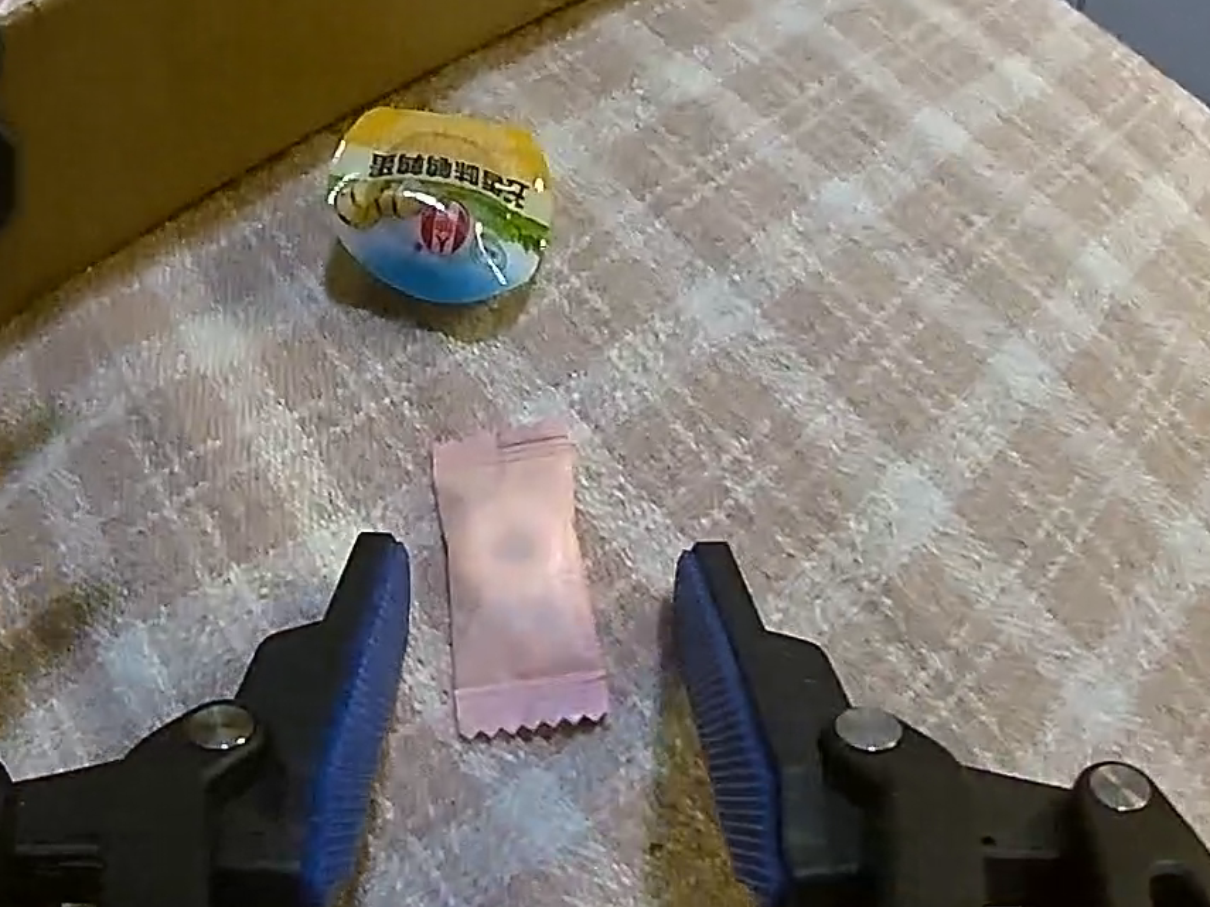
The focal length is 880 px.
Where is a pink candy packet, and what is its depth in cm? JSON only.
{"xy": [524, 589], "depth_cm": 12.6}
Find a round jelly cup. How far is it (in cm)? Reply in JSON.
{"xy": [443, 221], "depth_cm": 14.8}
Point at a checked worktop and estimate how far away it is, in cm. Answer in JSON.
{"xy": [1023, 370], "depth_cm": 14.8}
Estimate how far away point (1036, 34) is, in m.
0.200
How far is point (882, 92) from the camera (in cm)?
18.7
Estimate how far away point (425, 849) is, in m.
0.108
